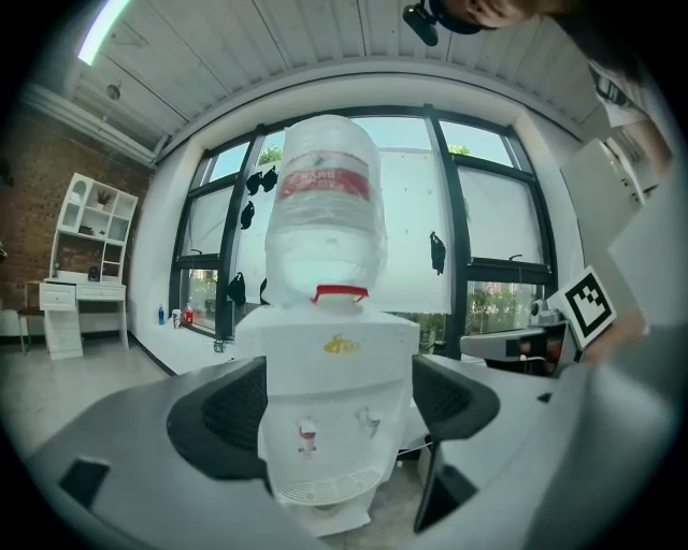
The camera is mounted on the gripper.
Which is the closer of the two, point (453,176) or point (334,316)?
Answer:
Point (334,316).
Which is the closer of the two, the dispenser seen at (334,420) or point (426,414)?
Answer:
Point (426,414).
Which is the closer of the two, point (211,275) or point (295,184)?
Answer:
Point (295,184).
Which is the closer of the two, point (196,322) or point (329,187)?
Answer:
Point (329,187).
